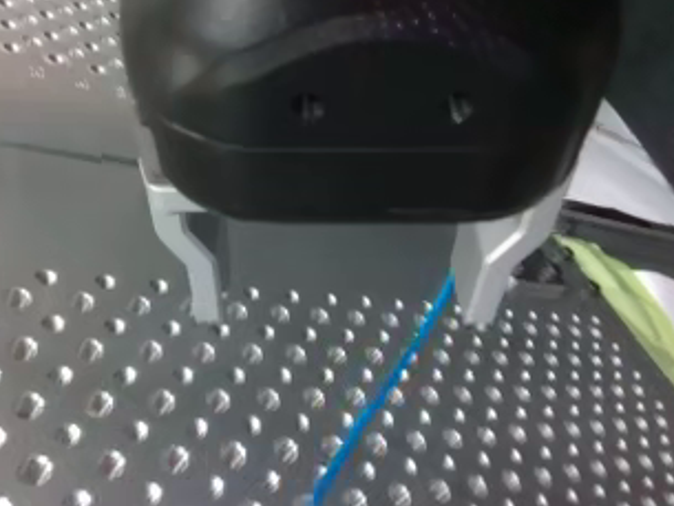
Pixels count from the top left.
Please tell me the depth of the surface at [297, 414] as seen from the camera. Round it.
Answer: 9 inches
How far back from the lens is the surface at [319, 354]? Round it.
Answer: 10 inches
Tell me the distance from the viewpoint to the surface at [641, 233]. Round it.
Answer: 23 inches
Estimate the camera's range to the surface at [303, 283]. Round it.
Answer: 11 inches
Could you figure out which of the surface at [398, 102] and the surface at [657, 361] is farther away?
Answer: the surface at [657, 361]
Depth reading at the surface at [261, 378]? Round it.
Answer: 9 inches
